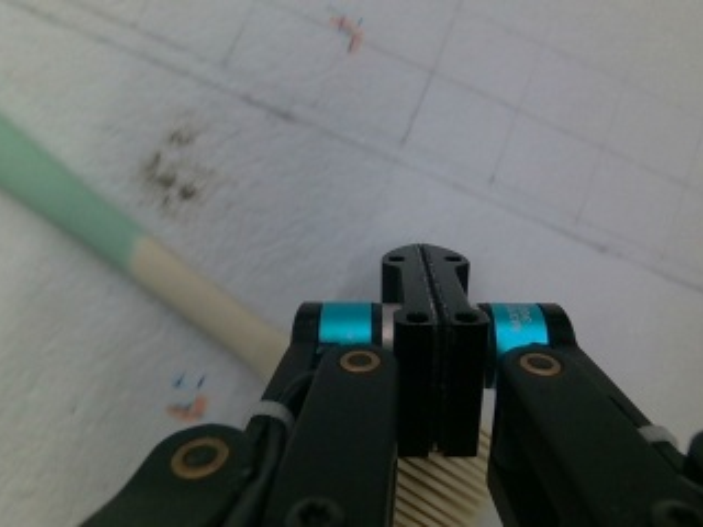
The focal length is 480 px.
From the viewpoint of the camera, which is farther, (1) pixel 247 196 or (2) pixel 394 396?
(1) pixel 247 196

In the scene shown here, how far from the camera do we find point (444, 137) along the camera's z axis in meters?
0.12

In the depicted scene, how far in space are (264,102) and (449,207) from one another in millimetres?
51

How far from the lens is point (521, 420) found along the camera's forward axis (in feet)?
0.20

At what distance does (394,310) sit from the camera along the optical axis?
0.08 metres

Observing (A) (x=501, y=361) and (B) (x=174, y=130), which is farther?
(B) (x=174, y=130)

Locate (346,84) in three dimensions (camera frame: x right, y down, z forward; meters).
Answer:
(-0.001, -0.044, 0.116)

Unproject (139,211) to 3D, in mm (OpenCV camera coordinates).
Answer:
(-48, -12, 110)

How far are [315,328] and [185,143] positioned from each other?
6.2 cm

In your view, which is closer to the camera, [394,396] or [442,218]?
[394,396]

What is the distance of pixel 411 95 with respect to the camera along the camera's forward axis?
11.6 centimetres

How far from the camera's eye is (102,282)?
0.11m

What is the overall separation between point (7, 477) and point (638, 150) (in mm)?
164

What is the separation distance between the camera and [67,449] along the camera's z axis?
10.4 centimetres

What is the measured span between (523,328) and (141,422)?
8.3 centimetres

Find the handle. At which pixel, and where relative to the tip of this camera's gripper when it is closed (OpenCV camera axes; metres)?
(29,183), offset (-0.088, -0.024, -0.002)

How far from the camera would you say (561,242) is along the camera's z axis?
11.4 cm

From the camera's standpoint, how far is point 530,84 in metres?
0.12
